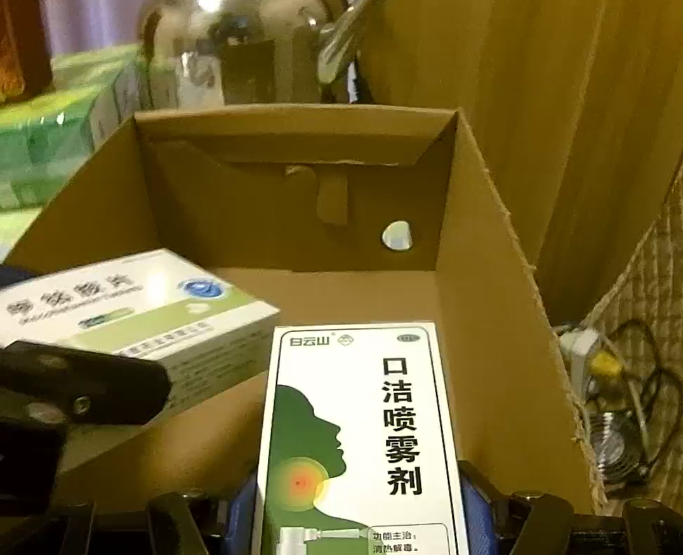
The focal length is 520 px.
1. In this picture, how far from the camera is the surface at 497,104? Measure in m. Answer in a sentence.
From the viewpoint of this photo, the surface at 497,104 is 0.643 metres away.
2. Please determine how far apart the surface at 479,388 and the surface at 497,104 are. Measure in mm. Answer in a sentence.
The estimated distance from the surface at 497,104 to the surface at 479,388 is 507 millimetres.
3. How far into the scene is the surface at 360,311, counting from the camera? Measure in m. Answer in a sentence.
Looking through the camera, the surface at 360,311 is about 0.357 metres away.
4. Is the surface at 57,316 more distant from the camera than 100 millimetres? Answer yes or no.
yes
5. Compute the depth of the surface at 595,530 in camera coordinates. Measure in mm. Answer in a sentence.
The surface at 595,530 lies at roughly 77 millimetres from the camera.
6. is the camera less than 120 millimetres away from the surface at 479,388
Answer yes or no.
no
